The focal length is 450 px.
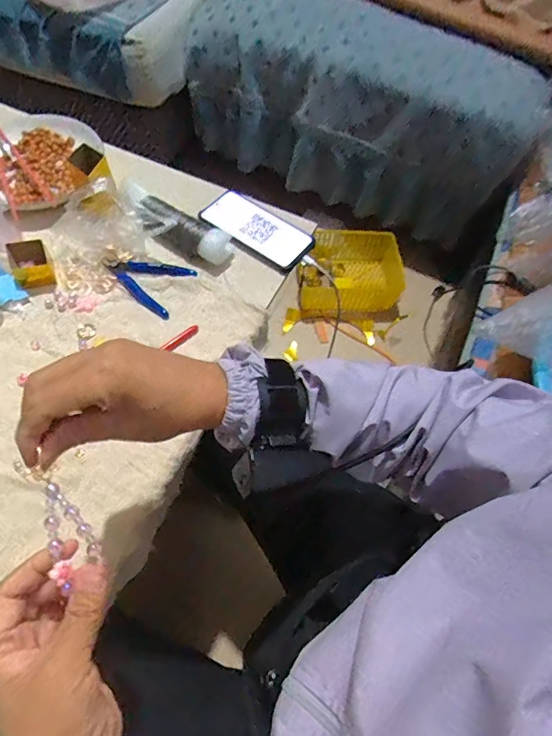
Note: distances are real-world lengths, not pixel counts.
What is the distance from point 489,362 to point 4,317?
75.0cm

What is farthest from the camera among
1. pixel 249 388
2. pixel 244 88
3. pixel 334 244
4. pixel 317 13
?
pixel 334 244

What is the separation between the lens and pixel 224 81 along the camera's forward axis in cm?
108.5

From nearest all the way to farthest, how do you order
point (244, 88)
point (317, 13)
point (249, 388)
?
point (249, 388) < point (317, 13) < point (244, 88)

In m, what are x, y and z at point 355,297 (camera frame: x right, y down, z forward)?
(0.210, -0.186, 1.196)

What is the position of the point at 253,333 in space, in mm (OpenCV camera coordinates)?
(-28, -42, 559)

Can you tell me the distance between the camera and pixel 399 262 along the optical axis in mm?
1189

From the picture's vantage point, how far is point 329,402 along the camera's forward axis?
0.33m

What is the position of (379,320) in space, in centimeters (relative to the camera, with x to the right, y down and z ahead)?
(27.9, -12.7, 121.2)

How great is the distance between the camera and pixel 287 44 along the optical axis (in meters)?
1.00

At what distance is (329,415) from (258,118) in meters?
1.02

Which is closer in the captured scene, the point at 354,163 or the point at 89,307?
the point at 89,307

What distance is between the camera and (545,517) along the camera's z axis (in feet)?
0.74

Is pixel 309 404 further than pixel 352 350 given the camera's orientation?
No

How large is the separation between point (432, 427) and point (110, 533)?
32.0cm

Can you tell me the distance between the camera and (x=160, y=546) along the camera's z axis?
0.86 metres

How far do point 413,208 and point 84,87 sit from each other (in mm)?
872

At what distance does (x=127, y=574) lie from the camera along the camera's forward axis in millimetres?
444

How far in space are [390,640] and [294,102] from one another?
3.687ft

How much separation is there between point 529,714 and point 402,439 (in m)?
0.20

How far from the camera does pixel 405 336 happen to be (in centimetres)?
115.6

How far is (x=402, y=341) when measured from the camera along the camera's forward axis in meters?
1.16

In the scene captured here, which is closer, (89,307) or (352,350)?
(89,307)
